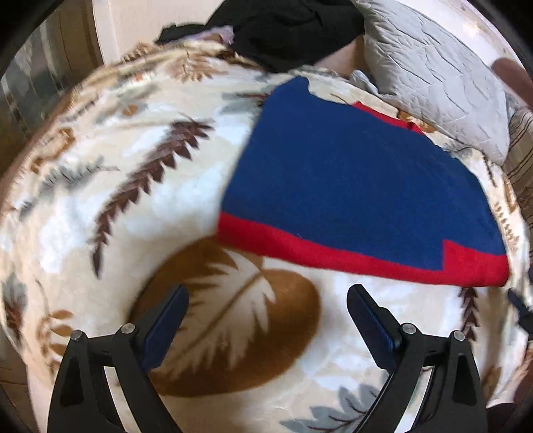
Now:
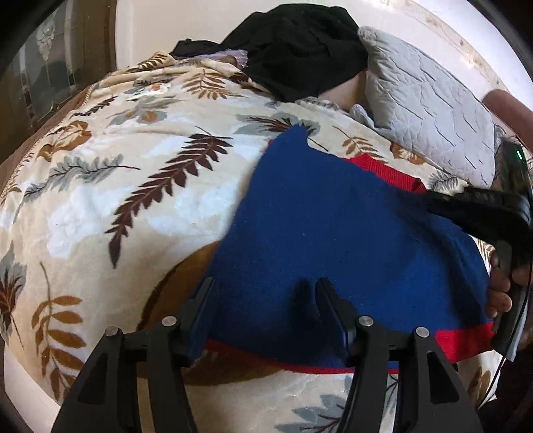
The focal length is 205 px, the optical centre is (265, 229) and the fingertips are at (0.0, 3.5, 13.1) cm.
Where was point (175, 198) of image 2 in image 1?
[152, 197]
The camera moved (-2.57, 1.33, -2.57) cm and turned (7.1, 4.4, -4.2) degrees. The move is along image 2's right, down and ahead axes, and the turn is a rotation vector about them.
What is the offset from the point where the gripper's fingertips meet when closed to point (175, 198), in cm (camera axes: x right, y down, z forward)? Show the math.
Match in image 1: (152, 197)
Lens distortion: too large to triangulate
Depth by eye: about 18.6 cm
Right of the camera: about -8.9 cm
Down from the camera: about -3.0 cm
Offset = (right, down, depth) - fingertips = (-8.9, -3.0, 18.6) - (0.0, 3.5, 13.1) = (-8.9, -6.5, 5.5) cm
Between the fingers? no
